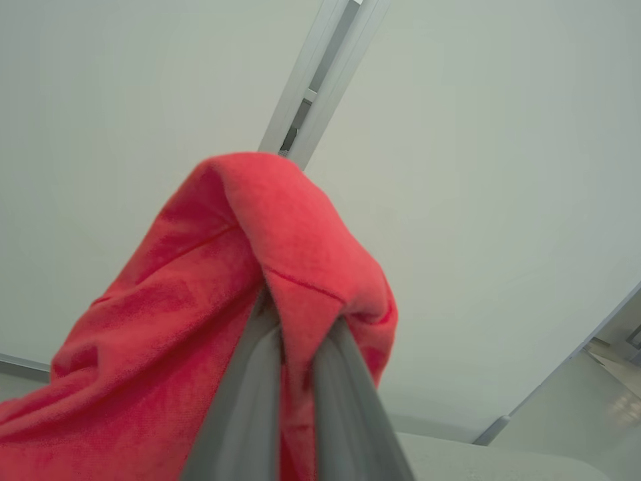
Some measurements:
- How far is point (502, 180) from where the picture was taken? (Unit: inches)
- ~26.0 in.
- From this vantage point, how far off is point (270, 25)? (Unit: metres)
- ~0.456 m.
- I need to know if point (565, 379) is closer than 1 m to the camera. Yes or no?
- No.
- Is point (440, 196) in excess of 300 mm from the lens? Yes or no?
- Yes.
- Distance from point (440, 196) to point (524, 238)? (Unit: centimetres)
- ~23.9 cm.
